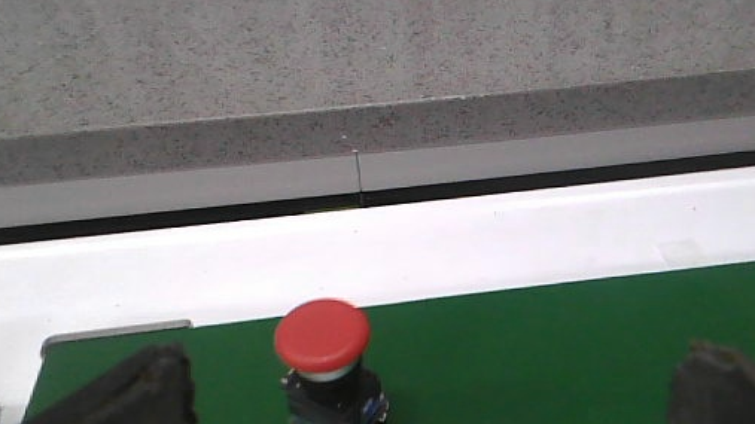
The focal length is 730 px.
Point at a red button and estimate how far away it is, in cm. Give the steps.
Pixel: (322, 336)
Opposite edges: (274, 336), (368, 336)
Size in the image = 368 - 274 = 94 px
Physical size ~ 3.6 cm
Distance = focal length * physical size / size in the image = 730 * 3.6 / 94 = 28.0 cm
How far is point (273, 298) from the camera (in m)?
0.50
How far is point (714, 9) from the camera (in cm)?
59.3
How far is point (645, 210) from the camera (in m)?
0.56
